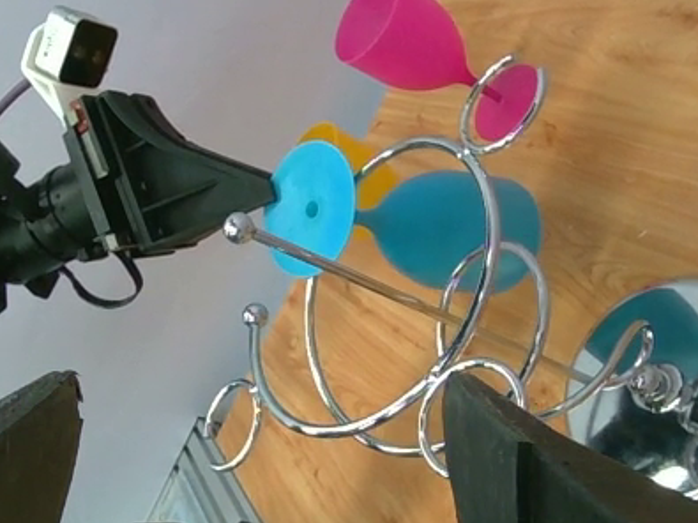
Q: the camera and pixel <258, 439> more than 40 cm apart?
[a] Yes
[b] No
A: [a] Yes
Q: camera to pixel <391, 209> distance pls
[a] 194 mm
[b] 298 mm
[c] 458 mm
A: [c] 458 mm
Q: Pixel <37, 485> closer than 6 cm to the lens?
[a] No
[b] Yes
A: [a] No
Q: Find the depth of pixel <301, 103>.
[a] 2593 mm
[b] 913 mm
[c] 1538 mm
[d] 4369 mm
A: [b] 913 mm
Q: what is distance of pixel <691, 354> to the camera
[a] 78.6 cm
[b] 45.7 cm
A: [b] 45.7 cm
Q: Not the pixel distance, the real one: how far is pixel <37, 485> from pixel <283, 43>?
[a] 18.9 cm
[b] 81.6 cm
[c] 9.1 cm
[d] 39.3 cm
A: [b] 81.6 cm
